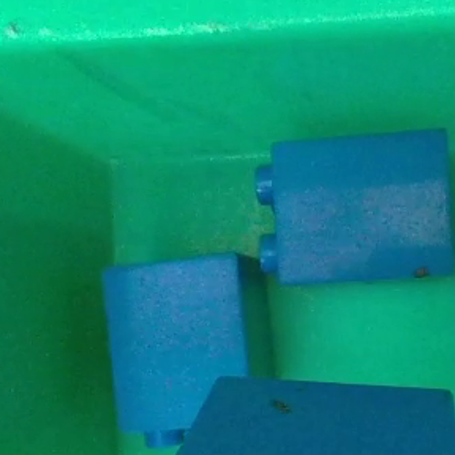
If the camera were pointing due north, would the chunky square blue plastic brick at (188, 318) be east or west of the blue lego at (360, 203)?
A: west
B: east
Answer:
A
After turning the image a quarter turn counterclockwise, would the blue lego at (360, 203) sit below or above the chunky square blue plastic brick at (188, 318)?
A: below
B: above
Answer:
B
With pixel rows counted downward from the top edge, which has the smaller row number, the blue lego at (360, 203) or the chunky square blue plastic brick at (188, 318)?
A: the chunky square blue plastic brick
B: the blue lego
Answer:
B
